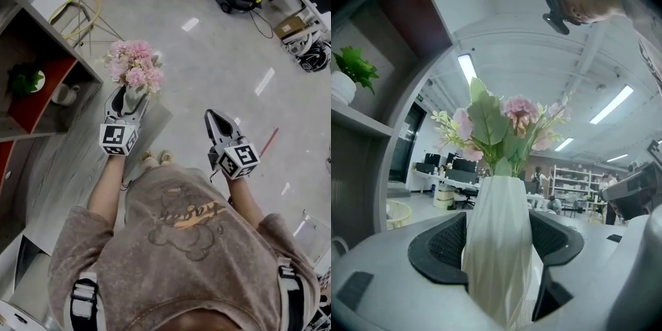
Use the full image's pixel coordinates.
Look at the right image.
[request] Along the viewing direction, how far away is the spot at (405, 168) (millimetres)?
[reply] approx. 2200 mm
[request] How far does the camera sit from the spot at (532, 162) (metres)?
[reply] approx. 4.500 m
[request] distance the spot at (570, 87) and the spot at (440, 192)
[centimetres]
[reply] approx. 363.7 cm
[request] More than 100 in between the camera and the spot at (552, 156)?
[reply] yes
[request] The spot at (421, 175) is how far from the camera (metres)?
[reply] approx. 2.320 m
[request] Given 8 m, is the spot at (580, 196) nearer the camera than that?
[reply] yes
